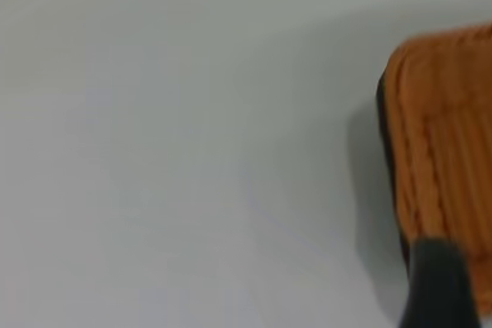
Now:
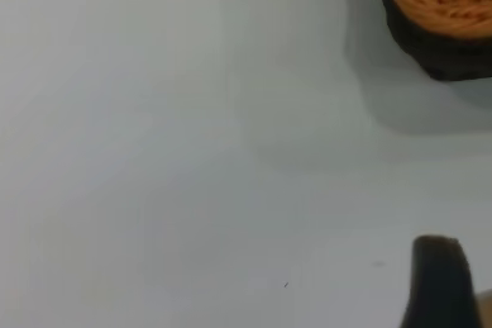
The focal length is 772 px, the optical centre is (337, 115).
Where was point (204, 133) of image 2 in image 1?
out of view
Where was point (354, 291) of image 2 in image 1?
out of view
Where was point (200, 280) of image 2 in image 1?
out of view
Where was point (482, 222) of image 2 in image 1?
out of view
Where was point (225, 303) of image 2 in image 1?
out of view
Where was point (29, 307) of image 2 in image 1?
out of view
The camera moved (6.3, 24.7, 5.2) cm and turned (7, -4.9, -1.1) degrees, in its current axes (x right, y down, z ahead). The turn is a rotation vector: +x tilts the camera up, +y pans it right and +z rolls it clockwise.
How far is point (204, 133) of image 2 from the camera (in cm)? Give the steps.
Match in image 1: out of view, so can't triangulate
Depth by eye ~ 52.9 cm
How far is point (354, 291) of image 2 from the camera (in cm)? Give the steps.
Match in image 1: out of view, so can't triangulate
Depth by eye ~ 48.1 cm
